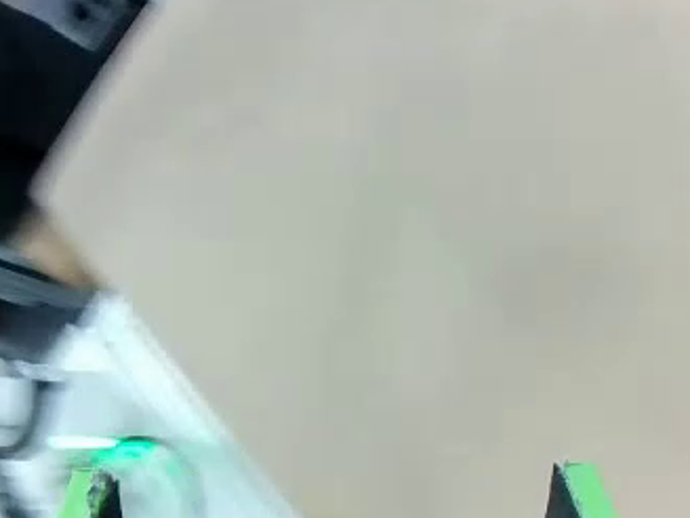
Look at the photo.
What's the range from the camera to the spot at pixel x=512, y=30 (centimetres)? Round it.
62 centimetres
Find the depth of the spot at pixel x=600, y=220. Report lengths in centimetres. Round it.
53 centimetres
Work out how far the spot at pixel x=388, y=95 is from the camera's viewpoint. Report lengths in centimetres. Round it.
68 centimetres
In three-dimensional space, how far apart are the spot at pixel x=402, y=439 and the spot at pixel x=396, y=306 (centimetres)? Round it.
11 centimetres
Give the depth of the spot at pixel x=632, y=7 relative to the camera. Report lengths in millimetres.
563 millimetres
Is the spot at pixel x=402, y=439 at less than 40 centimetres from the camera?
Nope
